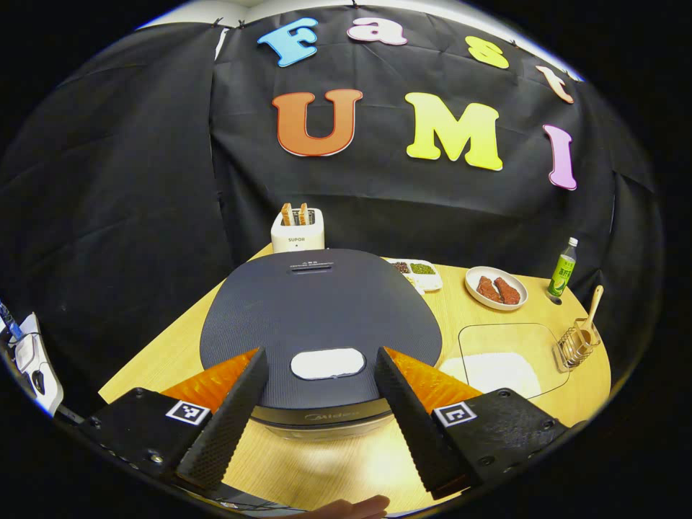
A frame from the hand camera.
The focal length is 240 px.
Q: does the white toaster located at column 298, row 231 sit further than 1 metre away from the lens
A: no
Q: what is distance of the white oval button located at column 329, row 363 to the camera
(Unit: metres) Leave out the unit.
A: 0.137
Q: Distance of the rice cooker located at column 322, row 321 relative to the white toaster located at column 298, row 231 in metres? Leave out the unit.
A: 0.324
